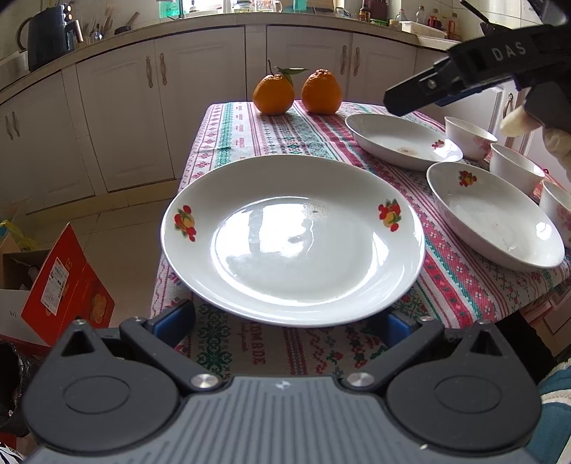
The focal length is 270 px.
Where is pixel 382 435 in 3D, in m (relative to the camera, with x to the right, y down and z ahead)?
(0.020, 0.039, 0.040)

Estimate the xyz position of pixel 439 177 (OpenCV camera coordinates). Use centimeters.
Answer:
(17.4, -7.0, 25.3)

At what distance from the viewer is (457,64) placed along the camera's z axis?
0.086 meters

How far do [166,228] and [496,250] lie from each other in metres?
0.239

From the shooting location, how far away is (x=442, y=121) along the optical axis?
965mm

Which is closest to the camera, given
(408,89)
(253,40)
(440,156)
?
(408,89)

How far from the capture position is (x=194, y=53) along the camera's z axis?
0.828 metres

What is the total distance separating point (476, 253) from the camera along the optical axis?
0.195 m

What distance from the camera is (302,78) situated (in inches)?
39.49

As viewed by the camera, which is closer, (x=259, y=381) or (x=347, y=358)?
(x=259, y=381)

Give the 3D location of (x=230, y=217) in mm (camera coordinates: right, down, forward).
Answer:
(-42, -18, 214)

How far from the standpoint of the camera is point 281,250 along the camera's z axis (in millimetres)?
192

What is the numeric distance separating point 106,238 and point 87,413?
49.85 inches

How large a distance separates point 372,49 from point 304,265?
123.6 centimetres

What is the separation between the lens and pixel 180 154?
43.81 inches

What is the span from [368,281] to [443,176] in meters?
0.186

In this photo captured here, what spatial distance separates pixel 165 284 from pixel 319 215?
5.23 inches

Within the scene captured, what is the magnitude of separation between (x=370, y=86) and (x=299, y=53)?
1.272ft

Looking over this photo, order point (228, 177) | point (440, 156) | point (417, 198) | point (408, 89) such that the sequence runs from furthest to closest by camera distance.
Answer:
point (440, 156), point (417, 198), point (228, 177), point (408, 89)

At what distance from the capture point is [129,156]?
104.3 cm

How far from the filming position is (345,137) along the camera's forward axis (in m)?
0.383

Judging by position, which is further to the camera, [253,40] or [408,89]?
[253,40]

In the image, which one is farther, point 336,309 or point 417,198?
point 417,198
